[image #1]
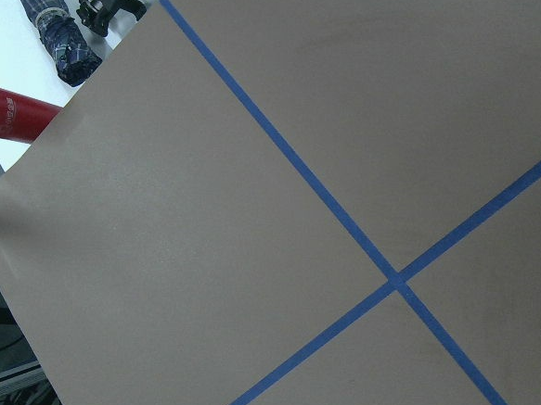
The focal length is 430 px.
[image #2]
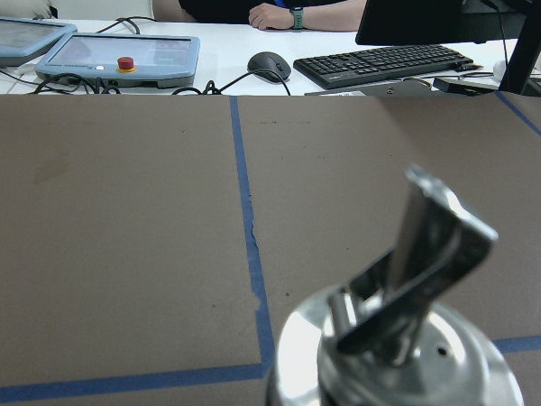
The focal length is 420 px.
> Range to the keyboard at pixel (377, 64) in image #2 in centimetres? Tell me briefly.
The camera is 94.7 centimetres from the keyboard at pixel (377, 64) in image #2.
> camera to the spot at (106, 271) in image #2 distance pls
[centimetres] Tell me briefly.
31.8 centimetres, roughly.
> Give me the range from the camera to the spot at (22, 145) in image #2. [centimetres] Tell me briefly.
I'd estimate 43.9 centimetres.
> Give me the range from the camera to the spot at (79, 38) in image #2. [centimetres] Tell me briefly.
Around 91.4 centimetres.
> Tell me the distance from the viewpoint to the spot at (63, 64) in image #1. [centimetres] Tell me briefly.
About 59.8 centimetres from the camera.
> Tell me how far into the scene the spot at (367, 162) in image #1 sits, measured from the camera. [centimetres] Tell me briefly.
40.0 centimetres or so.
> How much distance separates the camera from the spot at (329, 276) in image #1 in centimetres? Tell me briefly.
I'd say 40.8 centimetres.
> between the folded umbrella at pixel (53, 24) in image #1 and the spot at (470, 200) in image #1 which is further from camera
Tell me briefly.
I think the folded umbrella at pixel (53, 24) in image #1.
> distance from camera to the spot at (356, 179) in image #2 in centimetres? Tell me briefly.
The spot at (356, 179) in image #2 sits about 43.8 centimetres away.
